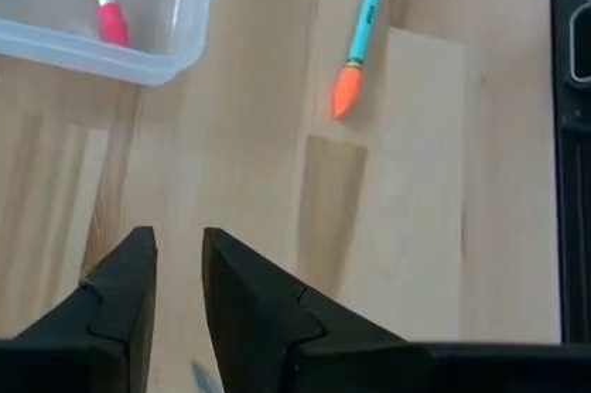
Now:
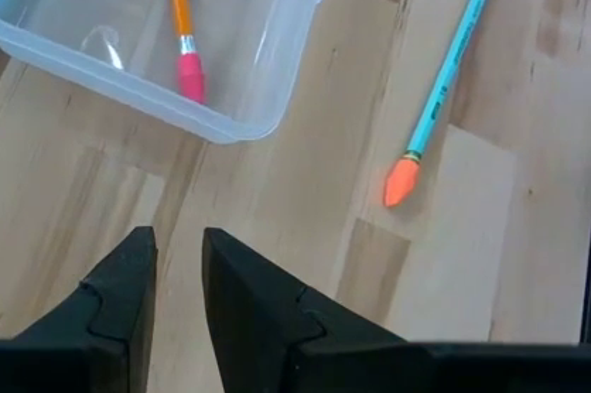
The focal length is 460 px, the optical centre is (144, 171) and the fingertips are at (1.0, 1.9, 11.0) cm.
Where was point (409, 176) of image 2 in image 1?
[354, 84]
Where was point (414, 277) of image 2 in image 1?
[376, 185]
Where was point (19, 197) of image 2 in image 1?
out of view
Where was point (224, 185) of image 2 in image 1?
[167, 126]
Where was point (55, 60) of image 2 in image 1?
out of view
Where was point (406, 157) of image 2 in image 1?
[348, 65]
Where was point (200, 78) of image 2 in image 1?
[123, 24]
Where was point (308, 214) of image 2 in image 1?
[258, 139]
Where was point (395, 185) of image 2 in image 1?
[341, 96]
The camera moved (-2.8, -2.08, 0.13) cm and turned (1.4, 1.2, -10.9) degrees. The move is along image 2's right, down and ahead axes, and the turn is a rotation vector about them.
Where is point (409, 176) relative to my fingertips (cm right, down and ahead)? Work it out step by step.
Same point in image 1: (354, 84)
Lens distortion: small
With the camera's turn undone = (354, 84) rotated by (-1.4, -1.2, 10.9) degrees = (353, 136)
Shift in x = 353 − 409 = -56 px
Pixels from centre = 353 − 144 = 209 px
Depth = (focal length × move right − pixels from centre × move ahead) / shift = (460 × (-2.8) − 209 × 0.13) / (-56) = (-1288 − 27.17) / (-56) = -1315.17 / (-56) = 23.5 cm
Right of the camera = (x − centre x) × depth / focal length = (409 − 144) × 23.5 / 460 = 13.5 cm
Down from the camera = (y − centre y) × depth / focal length = (176 − 171) × 23.5 / 460 = 0.3 cm
From the fingertips = (right, down, depth) − fingertips = (13.5, 0.3, 23.5) − (1.0, 1.9, 11.0) = (12.5, -1.6, 12.5) cm
Would closing now pinch that exact spot? no
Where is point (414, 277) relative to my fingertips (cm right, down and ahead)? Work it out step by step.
Same point in image 1: (376, 185)
Lens distortion: small
With the camera's turn undone = (376, 185) rotated by (-1.4, -1.2, 10.9) degrees = (357, 238)
Shift in x = 357 − 414 = -57 px
Pixels from centre = 357 − 144 = 213 px
Depth = (focal length × move right − pixels from centre × move ahead) / shift = (460 × (-2.8) − 213 × 0.13) / (-57) = (-1288 − 27.69) / (-57) = -1315.69 / (-57) = 23.1 cm
Right of the camera ≈ 13.7 cm
Down from the camera ≈ 5.4 cm
From the fingertips = (right, down, depth) − fingertips = (13.7, 5.4, 23.1) − (1.0, 1.9, 11.0) = (12.7, 3.5, 12.1) cm
Would closing now pinch that exact spot? no
